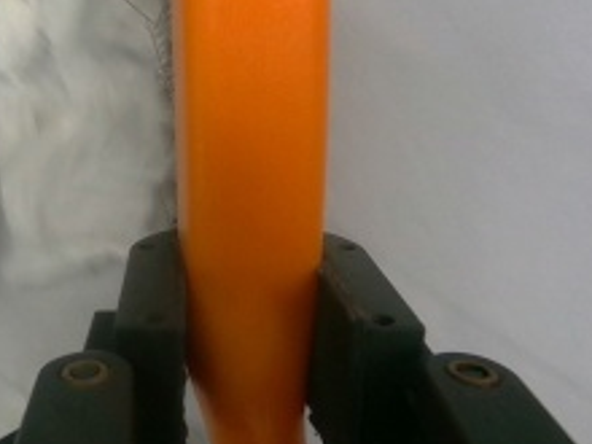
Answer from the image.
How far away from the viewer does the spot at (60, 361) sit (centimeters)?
roughly 7.0 centimeters
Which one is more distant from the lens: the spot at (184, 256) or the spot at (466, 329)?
the spot at (466, 329)
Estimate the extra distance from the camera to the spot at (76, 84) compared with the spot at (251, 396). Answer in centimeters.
roughly 6.6 centimeters
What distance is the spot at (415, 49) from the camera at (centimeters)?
roughly 15.8 centimeters
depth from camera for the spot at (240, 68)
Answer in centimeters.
roughly 8.7 centimeters
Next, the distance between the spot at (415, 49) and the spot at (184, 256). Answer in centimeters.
roughly 9.1 centimeters
